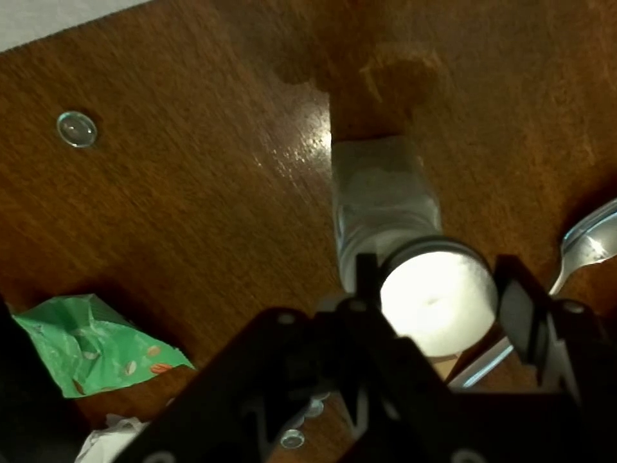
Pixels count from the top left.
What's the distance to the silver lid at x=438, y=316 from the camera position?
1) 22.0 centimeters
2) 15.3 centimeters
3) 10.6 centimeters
2
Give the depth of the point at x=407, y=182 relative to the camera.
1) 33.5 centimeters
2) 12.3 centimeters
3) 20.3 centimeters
3
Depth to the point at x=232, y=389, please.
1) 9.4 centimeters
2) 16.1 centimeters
1
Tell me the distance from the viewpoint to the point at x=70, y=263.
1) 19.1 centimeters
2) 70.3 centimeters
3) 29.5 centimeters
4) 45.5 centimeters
3
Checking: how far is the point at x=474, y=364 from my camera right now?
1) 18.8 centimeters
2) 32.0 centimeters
2
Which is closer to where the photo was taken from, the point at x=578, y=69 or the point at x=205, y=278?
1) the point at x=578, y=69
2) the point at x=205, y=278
1
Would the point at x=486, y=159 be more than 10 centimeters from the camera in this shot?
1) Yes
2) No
1
